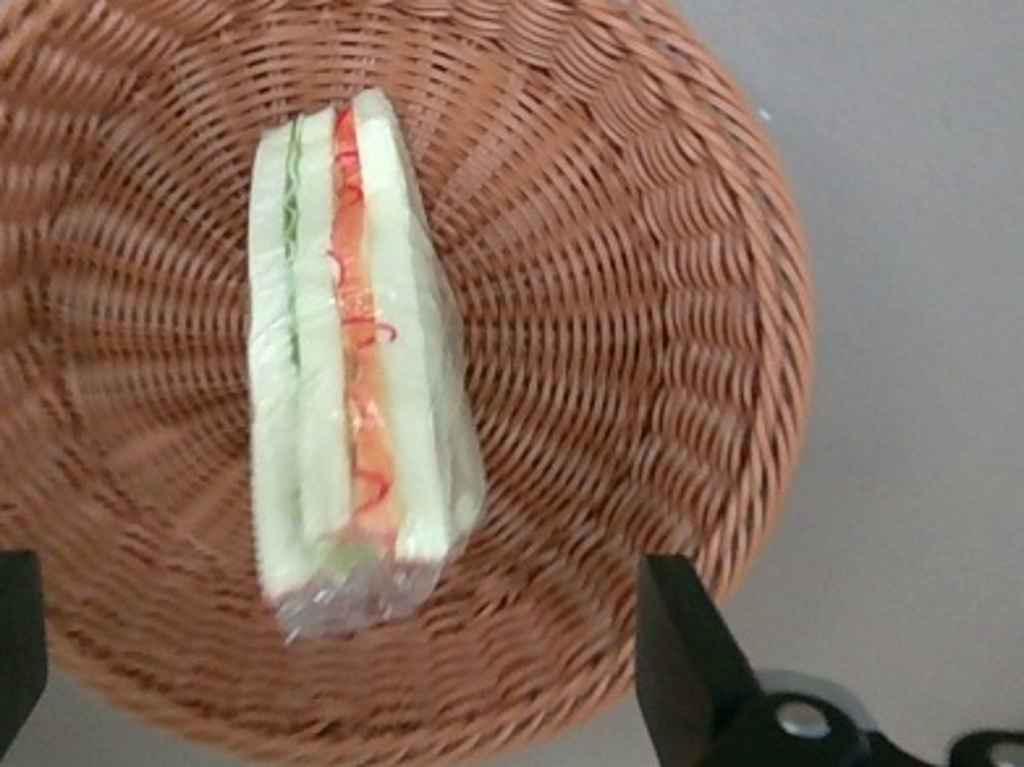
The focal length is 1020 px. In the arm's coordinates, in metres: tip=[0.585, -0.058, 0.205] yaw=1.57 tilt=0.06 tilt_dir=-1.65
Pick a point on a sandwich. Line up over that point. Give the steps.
Sandwich: pixel (344, 362)
Where the gripper would land: (398, 382)
Gap right in the picture ~ -0.015 m
Gap up in the picture ~ 0.004 m
Picture right, in the arm's axes = (cos(yaw), sin(yaw)) = (cos(1.57), sin(1.57)) = (0.001, 1.000)
Picture up, in the arm's axes = (-sin(yaw), cos(yaw)) = (-1.000, 0.001)
Move = gap right * picture right + gap up * picture up = -0.015 * (0.001, 1.000) + 0.004 * (-1.000, 0.001) = (-0.004, -0.015) m
Goal = tip + move = (0.585, -0.058) + (-0.004, -0.015) = (0.581, -0.073) m
Length of the move = sqrt((-0.004)**2 + (-0.015)**2) = 0.016 m
Lined up already (within 0.02 m)? 0.016 < 0.02, so yes
